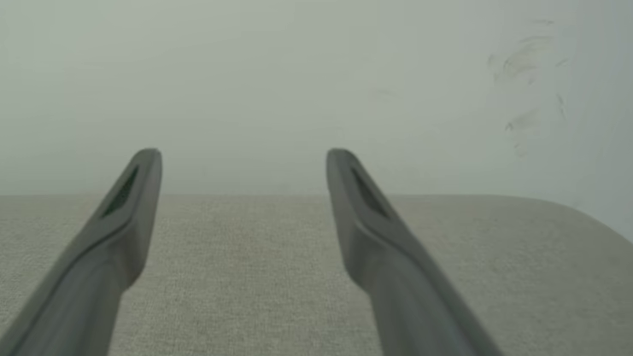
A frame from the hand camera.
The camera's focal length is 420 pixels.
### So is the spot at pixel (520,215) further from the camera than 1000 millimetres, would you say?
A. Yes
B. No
B

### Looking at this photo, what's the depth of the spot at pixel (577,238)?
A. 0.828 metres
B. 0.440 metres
B

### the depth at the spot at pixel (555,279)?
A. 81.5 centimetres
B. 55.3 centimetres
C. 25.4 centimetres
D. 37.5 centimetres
D

